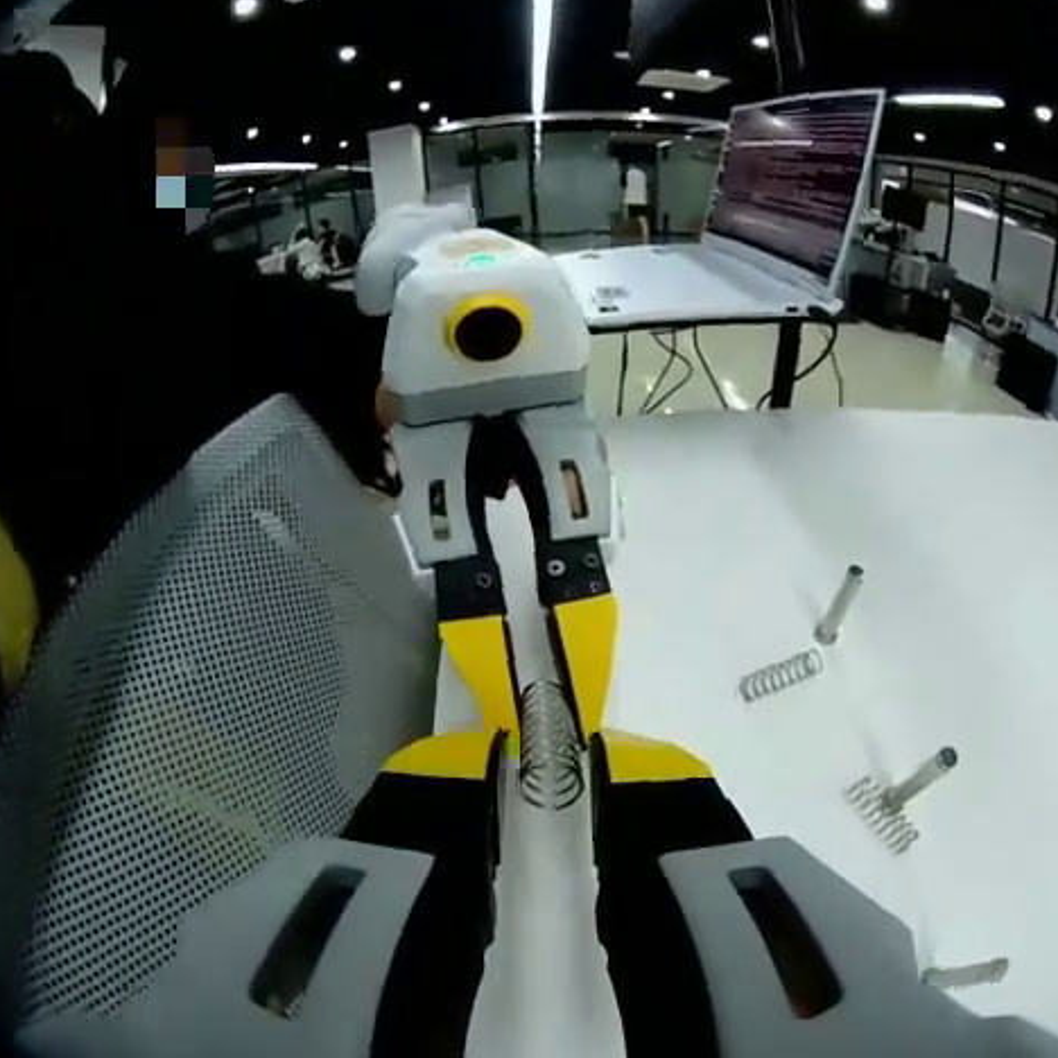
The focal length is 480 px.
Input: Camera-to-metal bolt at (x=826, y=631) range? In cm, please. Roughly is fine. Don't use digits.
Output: twenty-six centimetres
